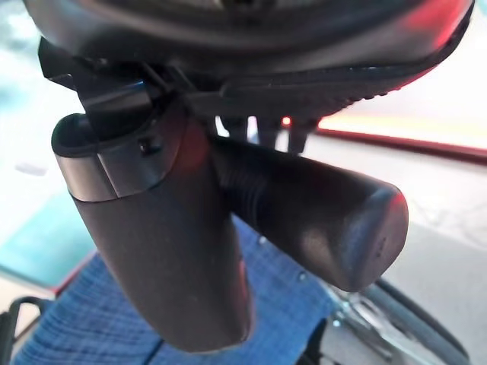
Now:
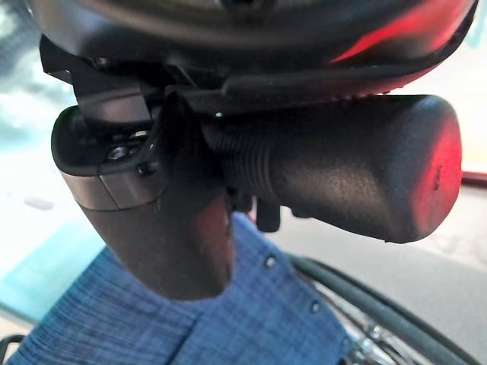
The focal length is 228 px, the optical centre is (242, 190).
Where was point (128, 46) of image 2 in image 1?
on the gripper
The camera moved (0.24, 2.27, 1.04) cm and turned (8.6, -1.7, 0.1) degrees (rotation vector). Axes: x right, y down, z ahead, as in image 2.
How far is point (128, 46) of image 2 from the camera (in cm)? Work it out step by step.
Same point in image 1: it moves with the camera, so can't triangulate
Depth by eye ≈ 4.6 cm
